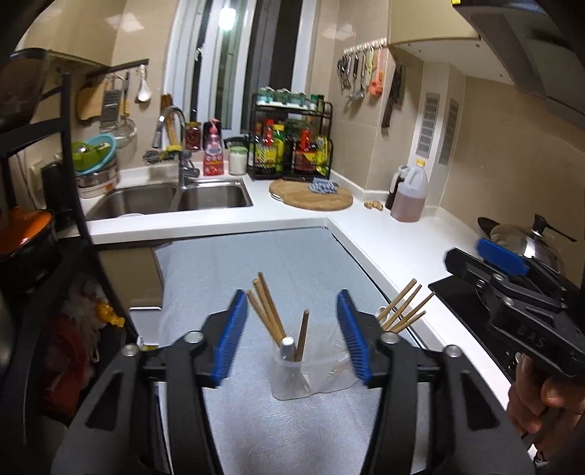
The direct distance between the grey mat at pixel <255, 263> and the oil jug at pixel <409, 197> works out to 61 centimetres.
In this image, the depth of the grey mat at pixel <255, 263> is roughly 58 centimetres.
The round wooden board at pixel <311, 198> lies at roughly 85 centimetres from the camera.
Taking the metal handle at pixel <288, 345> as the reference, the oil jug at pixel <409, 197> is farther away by 57 centimetres.
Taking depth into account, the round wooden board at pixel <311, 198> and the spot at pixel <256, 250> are 34 centimetres apart.
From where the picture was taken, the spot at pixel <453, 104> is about 64 centimetres away.
